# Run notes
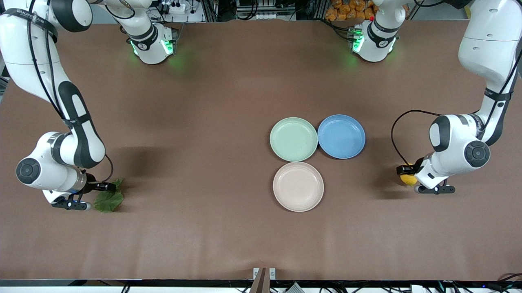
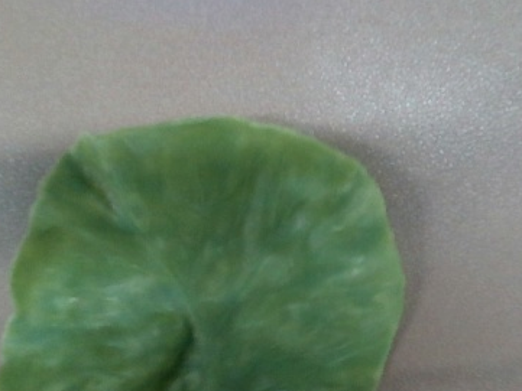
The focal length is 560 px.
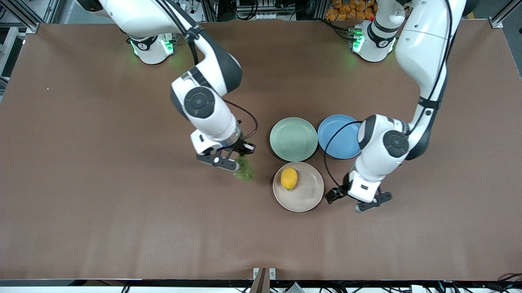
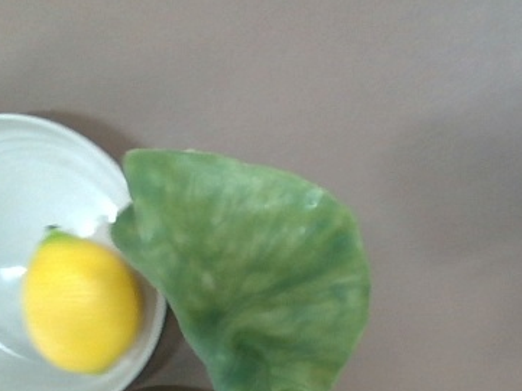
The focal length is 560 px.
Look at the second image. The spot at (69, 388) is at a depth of 15 centimeters.
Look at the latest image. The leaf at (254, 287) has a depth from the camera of 16 centimeters.
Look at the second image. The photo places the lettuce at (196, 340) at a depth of 14 centimeters.
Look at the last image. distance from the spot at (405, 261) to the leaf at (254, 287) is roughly 19 centimeters
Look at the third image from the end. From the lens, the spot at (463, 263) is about 15 centimeters away.
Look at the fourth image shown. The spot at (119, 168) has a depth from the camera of 35 centimeters.
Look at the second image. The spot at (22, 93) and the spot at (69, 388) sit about 8 centimeters from each other.
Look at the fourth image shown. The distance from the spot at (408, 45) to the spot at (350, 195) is 9 centimeters.
